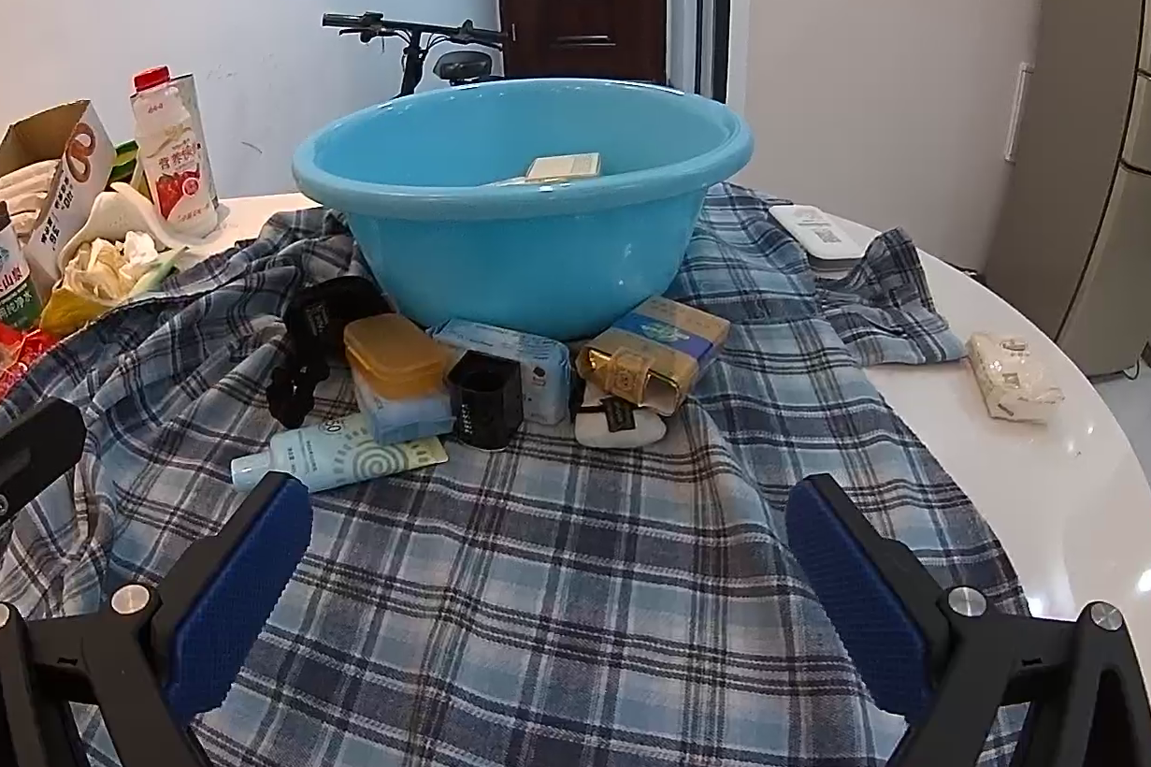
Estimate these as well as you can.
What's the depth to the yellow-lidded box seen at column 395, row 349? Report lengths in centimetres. Roughly 29.2 cm from the viewpoint.
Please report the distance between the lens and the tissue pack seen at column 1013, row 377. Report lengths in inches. It's 10.8 in away.
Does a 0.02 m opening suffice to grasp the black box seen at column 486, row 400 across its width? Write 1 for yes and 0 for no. 0
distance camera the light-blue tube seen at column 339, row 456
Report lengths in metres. Depth: 0.264 m.
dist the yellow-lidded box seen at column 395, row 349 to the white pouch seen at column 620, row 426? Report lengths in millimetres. The distance is about 121 mm.
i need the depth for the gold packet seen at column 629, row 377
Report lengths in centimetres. Around 27.0 cm.
